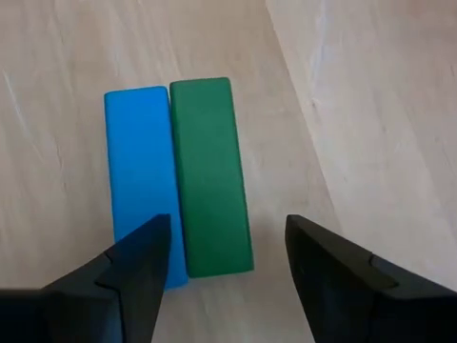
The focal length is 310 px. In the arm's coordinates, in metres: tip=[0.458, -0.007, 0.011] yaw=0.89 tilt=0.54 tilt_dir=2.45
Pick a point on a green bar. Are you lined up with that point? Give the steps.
Green bar: pixel (211, 176)
Where the gripper would land: (229, 225)
Offset right in the picture ≈ -0.006 m
Offset up in the picture ≈ 0.016 m
Picture right, in the arm's axes = (cos(yaw), sin(yaw)) = (cos(0.89), sin(0.89)) = (0.629, 0.777)
Picture up, in the arm's axes = (-sin(yaw), cos(yaw)) = (-0.777, 0.629)
Move = offset right × picture right + offset up × picture up = -0.006 × (0.629, 0.777) + 0.016 × (-0.777, 0.629) = (-0.016, 0.005) m
Goal = tip + move = (0.458, -0.007) + (-0.016, 0.005) = (0.442, -0.002) m
Length of the move = √((-0.016)² + 0.005²) = 0.017 m
Lined up (within 0.02 m)? 0.017 < 0.02, so yes
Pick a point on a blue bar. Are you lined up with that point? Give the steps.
Blue bar: pixel (142, 181)
Where the gripper would land: (229, 225)
Offset right in the picture ≈ -0.031 m
Offset up in the picture ≈ 0.014 m
Picture right, in the arm's axes = (cos(yaw), sin(yaw)) = (cos(0.89), sin(0.89)) = (0.629, 0.777)
Picture up, in the arm's axes = (-sin(yaw), cos(yaw)) = (-0.777, 0.629)
Move = offset right × picture right + offset up × picture up = -0.031 × (0.629, 0.777) + 0.014 × (-0.777, 0.629) = (-0.030, -0.015) m
Goal = tip + move = (0.458, -0.007) + (-0.030, -0.015) = (0.428, -0.022) m
Length of the move = √((-0.030)² + (-0.015)²) = 0.034 m
Lined up (within 0.02 m)? 0.034 ≥ 0.02, so no
